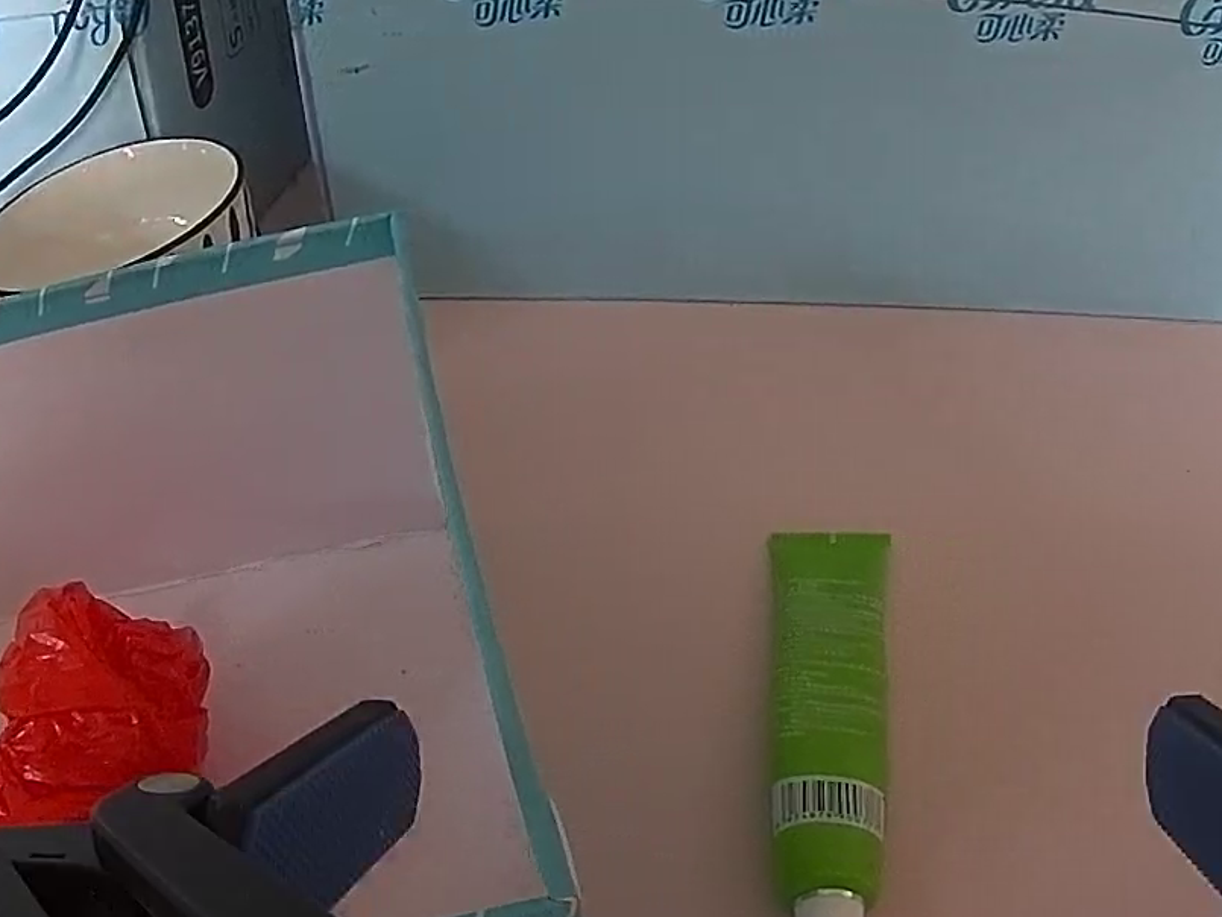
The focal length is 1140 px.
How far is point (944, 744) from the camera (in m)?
0.305
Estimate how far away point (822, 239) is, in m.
0.429
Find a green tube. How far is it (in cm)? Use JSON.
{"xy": [823, 577], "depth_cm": 34.0}
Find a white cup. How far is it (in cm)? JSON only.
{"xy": [148, 199], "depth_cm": 37.8}
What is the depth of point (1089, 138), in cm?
40.0
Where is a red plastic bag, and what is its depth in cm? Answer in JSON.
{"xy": [97, 693], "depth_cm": 22.6}
